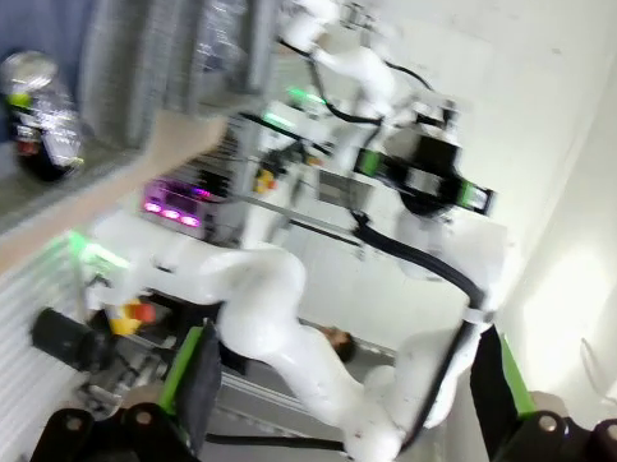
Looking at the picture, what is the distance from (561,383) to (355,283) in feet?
6.584

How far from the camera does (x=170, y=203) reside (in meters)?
2.566

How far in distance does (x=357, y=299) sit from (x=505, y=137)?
1896mm

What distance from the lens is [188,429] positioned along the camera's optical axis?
0.107 metres

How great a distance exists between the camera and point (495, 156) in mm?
3401

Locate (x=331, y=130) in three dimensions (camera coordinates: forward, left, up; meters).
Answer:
(1.860, -0.093, 0.408)

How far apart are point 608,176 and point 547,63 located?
101.1cm

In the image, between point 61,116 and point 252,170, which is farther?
point 252,170

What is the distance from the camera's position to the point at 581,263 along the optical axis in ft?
8.906

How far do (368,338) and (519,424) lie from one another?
4.327m

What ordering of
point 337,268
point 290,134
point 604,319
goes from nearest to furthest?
point 290,134 < point 604,319 < point 337,268

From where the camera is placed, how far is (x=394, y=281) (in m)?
3.939

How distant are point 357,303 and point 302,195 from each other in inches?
53.63

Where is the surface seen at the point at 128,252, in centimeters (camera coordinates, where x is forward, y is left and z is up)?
(78.2, 32.0, -3.8)

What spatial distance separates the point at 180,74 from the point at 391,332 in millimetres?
3937

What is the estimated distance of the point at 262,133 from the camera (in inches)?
72.94

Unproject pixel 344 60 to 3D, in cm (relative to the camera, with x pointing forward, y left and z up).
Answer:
(136.6, -10.8, 52.6)

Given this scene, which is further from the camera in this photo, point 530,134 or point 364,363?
point 364,363

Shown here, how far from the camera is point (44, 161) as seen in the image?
0.355m

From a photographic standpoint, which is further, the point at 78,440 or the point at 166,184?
the point at 166,184

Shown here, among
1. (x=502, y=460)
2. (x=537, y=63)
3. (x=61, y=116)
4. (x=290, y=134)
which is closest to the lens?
(x=502, y=460)

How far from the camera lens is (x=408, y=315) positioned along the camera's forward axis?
4.065 meters

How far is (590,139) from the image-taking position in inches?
117.41
